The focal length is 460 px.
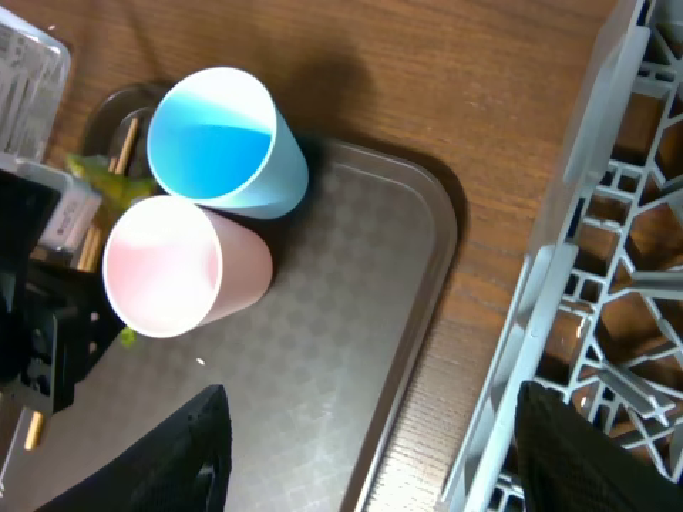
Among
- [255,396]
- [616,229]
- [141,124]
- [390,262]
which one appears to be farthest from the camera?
[141,124]

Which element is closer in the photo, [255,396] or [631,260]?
[631,260]

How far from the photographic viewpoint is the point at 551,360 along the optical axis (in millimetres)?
269

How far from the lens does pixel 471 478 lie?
0.221 metres

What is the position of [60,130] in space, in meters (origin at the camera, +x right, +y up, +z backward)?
(-0.233, 0.105, -0.400)

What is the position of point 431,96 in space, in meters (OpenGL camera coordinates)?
(0.061, 0.108, -0.306)

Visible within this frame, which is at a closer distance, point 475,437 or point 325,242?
point 475,437

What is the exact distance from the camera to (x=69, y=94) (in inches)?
15.73

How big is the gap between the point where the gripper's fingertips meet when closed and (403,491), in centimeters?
23.7

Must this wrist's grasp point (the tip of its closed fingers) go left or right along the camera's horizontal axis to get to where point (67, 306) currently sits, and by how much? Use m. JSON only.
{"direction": "left", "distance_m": 0.155}

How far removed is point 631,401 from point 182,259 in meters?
0.254

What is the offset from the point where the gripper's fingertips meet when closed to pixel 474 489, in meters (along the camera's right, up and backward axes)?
(0.049, -0.065, -0.096)

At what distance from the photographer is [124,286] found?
270 millimetres

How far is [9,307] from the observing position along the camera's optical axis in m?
0.254

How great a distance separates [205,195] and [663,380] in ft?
0.938

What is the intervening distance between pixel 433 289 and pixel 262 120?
0.492ft

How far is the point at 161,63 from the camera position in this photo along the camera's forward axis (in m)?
0.373

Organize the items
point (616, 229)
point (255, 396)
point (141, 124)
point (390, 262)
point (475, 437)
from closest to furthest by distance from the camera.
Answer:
point (475, 437)
point (616, 229)
point (390, 262)
point (255, 396)
point (141, 124)

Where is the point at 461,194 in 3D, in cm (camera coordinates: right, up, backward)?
(7.9, 4.0, -29.6)

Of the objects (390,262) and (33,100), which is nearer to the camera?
(390,262)

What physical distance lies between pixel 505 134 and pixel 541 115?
0.025 metres

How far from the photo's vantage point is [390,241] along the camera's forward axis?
30.6cm

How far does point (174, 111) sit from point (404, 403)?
227mm

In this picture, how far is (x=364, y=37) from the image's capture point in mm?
322

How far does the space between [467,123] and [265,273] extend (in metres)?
0.168

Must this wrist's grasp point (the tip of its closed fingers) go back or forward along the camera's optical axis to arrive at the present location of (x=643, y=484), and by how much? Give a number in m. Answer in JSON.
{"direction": "back", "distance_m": 0.040}

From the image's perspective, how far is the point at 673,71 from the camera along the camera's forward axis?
0.797ft
